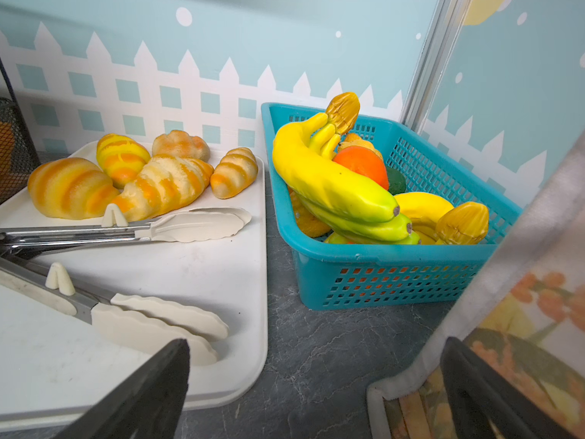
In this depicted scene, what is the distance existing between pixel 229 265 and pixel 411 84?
425mm

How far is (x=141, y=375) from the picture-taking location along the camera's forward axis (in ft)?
0.262

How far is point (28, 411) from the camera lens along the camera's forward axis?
17.2 centimetres

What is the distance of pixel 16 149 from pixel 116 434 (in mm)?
377

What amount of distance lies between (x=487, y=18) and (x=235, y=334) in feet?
1.577

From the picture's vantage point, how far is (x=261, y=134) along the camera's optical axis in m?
0.471

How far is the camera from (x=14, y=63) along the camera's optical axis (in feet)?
1.271

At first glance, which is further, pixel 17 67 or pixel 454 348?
pixel 17 67

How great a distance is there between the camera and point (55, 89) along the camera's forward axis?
408 millimetres

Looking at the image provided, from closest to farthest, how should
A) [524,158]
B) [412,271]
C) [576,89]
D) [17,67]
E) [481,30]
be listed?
[412,271] → [576,89] → [524,158] → [481,30] → [17,67]

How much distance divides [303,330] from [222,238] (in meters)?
0.136

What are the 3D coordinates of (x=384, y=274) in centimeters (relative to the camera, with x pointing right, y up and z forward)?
(7.3, -4.0, 19.8)

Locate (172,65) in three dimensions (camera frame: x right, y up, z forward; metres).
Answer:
(-0.181, 0.220, 0.402)

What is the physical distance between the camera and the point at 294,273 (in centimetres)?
28.2

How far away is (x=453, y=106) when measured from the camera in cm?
37.8

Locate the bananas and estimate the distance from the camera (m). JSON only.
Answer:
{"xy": [332, 184], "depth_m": 0.169}

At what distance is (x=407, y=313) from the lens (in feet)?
0.850

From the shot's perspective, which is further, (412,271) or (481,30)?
(481,30)

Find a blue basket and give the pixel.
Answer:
(351, 264)
